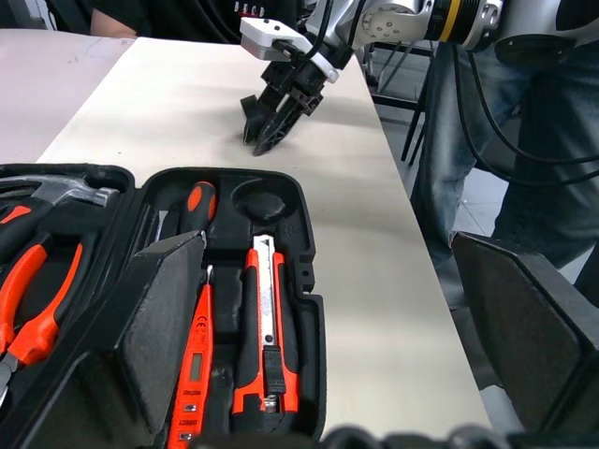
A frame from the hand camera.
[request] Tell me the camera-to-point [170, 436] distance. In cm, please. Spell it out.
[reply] Nineteen centimetres
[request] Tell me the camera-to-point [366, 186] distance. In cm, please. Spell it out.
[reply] Thirty-nine centimetres
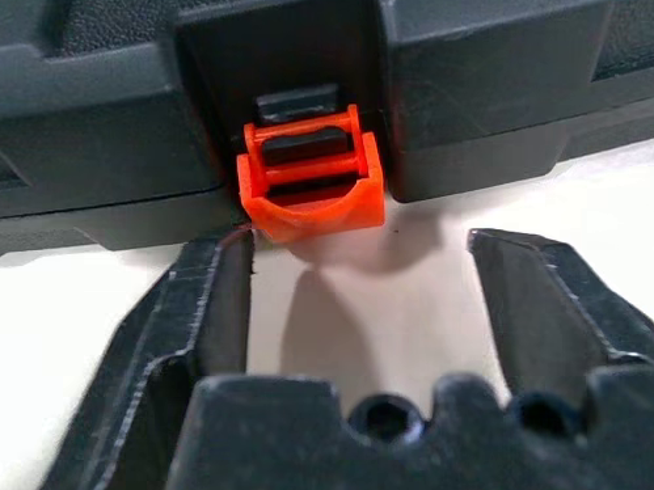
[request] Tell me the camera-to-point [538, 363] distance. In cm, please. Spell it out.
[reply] Eight centimetres
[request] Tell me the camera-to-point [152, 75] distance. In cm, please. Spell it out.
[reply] Eight centimetres
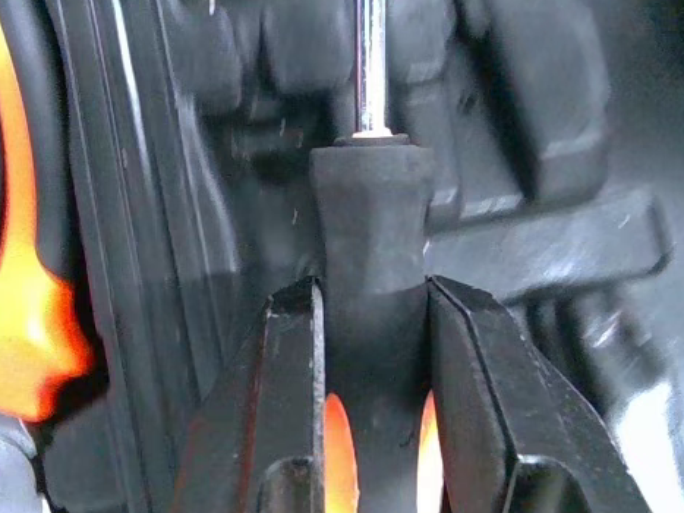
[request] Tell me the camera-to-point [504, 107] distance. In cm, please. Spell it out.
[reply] Twelve centimetres
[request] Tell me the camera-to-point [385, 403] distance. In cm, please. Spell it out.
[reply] Ten centimetres
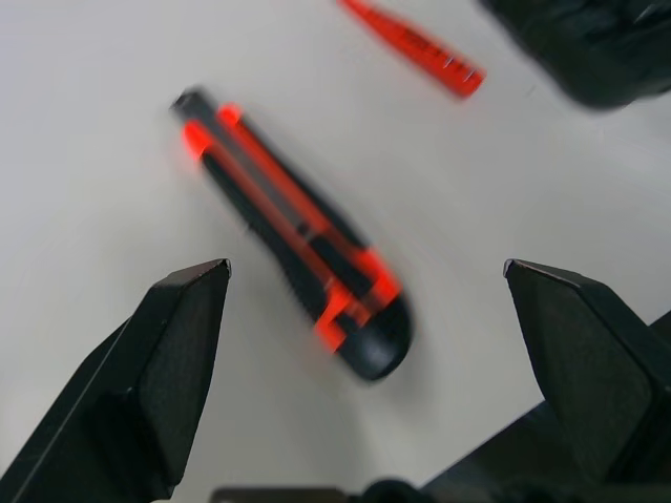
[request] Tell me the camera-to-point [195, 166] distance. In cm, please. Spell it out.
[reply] Nineteen centimetres
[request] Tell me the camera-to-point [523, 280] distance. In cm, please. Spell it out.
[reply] Ten centimetres
